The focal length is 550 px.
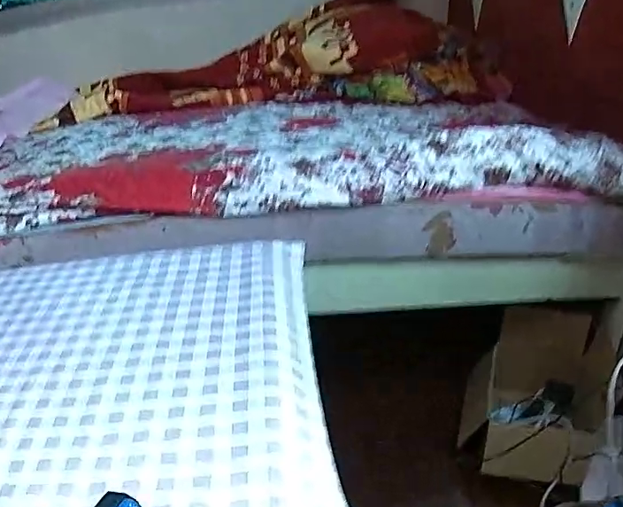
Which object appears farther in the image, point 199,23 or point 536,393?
point 199,23

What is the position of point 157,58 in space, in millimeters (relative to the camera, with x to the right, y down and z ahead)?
(-636, -814, 2086)

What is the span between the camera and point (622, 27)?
93.5 cm

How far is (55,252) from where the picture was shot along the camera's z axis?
32.69 inches

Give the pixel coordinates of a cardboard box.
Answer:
(527, 406)

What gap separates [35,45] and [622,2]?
2147 millimetres

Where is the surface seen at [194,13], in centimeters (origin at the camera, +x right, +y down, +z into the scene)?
(-49.2, -99.1, 205.3)

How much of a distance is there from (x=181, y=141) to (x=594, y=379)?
37.52 inches

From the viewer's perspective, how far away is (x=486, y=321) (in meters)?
1.277

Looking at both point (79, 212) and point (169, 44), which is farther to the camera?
point (169, 44)

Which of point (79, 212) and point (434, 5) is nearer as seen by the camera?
point (79, 212)

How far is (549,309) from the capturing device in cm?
103.4

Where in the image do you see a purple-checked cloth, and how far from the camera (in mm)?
(53,401), 475 mm

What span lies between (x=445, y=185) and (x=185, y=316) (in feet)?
1.607

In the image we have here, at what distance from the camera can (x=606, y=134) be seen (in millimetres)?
1031

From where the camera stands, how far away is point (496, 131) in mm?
928

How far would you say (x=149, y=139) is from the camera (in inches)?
45.24

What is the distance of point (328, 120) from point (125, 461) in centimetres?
101.6

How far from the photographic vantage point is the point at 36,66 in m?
2.037
